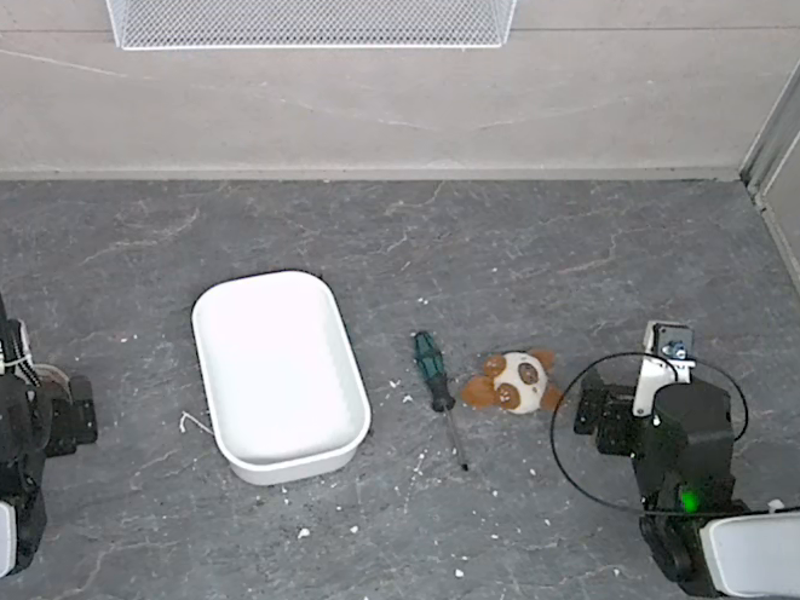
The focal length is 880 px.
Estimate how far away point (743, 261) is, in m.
1.145
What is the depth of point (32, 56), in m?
1.107
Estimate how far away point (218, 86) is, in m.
1.153
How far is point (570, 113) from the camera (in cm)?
119.0
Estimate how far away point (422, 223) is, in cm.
117.9
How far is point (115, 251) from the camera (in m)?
1.151
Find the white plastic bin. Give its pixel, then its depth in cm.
(287, 392), 101.3 cm
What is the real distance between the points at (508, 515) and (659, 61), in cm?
60.8
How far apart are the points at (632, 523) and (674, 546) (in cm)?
22.1
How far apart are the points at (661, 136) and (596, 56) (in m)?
0.191
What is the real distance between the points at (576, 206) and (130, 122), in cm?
61.7
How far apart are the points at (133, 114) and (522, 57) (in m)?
0.512
